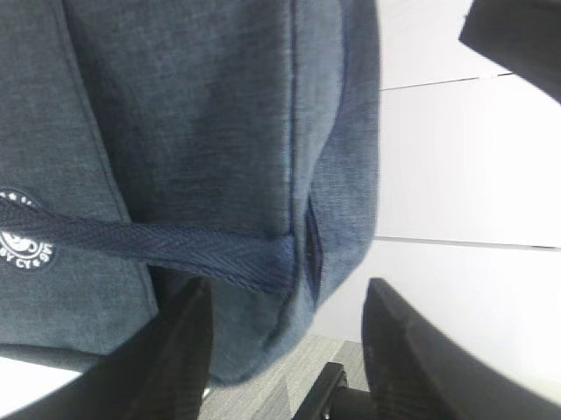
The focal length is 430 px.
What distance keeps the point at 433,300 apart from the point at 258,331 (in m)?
1.09

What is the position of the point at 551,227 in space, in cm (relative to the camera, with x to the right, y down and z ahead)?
(57.4, 6.6, 92.2)

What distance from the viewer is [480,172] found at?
923 millimetres

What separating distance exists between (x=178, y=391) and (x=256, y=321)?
2.39 inches

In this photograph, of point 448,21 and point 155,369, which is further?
point 448,21

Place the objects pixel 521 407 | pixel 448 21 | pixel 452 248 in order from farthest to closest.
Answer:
pixel 452 248 > pixel 448 21 > pixel 521 407

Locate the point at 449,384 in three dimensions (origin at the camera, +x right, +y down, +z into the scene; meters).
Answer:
(0.028, 0.031, 0.072)

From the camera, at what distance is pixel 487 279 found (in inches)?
41.15

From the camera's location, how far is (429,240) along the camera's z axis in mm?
1044

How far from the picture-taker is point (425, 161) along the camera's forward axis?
962 mm

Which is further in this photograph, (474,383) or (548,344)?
(548,344)

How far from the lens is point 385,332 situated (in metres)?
0.10

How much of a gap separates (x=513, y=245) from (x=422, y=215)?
0.666 feet

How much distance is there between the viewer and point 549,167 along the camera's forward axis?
86.5 centimetres

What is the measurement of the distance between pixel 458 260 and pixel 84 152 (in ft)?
3.46

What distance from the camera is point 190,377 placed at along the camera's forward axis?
0.319ft

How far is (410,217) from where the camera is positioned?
1043 millimetres
